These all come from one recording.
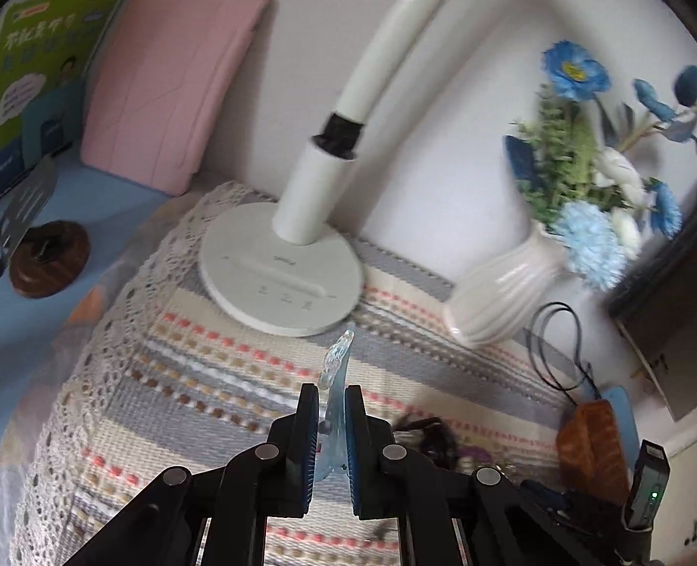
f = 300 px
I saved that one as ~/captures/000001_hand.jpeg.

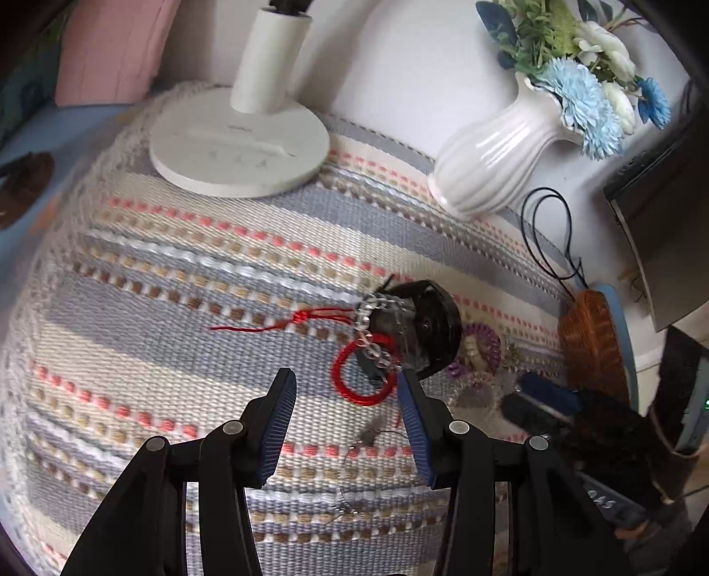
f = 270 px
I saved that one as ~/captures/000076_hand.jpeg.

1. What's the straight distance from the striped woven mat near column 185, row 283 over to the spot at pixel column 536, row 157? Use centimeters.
29.0 cm.
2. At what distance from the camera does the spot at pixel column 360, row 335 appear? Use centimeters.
13.1 cm.
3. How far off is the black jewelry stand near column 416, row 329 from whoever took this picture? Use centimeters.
15.3 cm.
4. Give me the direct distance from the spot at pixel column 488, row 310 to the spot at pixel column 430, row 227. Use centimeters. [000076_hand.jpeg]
9.3 cm.
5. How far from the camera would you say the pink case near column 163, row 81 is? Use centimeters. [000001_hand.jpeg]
20.1 cm.
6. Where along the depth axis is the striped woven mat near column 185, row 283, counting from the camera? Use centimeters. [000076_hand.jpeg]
12.8 cm.
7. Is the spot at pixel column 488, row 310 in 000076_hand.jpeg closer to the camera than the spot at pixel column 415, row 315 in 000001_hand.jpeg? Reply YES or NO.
YES.
